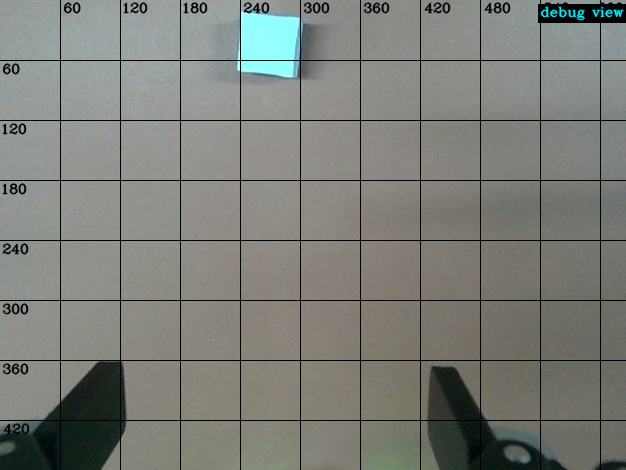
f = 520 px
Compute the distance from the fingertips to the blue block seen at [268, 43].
roughly 0.44 meters

